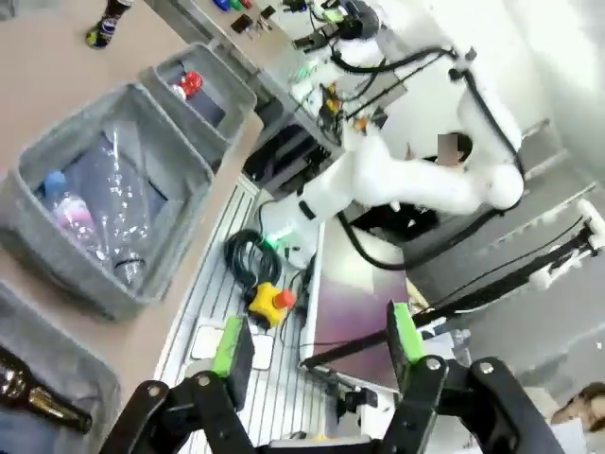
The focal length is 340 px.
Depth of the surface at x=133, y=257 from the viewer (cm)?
38.3 centimeters
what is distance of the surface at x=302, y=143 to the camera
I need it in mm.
2232 millimeters
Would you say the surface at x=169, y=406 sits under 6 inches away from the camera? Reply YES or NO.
YES
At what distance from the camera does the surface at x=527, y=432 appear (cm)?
6.3 centimeters
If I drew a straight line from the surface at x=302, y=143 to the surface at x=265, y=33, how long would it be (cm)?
82.7 centimeters
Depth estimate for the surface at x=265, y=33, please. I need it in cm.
207.5 centimeters
